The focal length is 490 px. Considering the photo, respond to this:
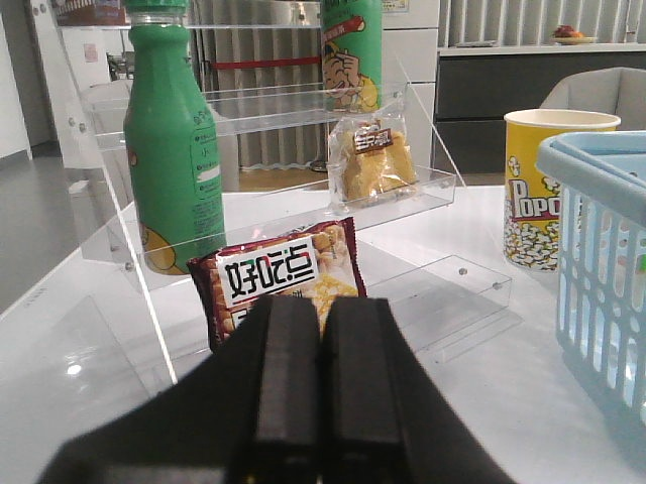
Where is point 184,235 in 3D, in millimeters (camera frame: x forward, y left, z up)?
(370, 104, -12)

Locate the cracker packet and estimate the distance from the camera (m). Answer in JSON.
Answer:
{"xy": [284, 283], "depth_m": 0.371}

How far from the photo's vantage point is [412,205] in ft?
1.68

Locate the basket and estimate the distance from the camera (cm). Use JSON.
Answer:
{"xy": [606, 253], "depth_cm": 34.2}

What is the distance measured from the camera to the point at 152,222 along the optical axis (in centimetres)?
36.8

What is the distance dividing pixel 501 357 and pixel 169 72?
1.176ft

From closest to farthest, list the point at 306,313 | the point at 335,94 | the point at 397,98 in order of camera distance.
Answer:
the point at 306,313 < the point at 335,94 < the point at 397,98

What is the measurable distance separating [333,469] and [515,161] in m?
0.56

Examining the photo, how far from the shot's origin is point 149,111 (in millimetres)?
344

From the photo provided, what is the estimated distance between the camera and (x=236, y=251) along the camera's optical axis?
354 mm

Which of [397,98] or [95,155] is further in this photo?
[397,98]

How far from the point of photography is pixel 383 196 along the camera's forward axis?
49.9cm

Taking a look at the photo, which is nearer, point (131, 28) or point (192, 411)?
point (192, 411)

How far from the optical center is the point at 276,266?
0.37 m

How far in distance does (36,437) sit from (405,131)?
0.42 m

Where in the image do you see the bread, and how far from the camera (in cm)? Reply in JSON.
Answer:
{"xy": [373, 155], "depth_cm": 49.8}

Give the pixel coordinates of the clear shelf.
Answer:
(424, 186)

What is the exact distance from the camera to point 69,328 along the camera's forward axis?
1.641 feet

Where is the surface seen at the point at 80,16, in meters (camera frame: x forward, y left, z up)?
(0.433, 0.211, 0.176)

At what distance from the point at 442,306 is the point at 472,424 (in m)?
0.17

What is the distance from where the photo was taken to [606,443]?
1.129 ft
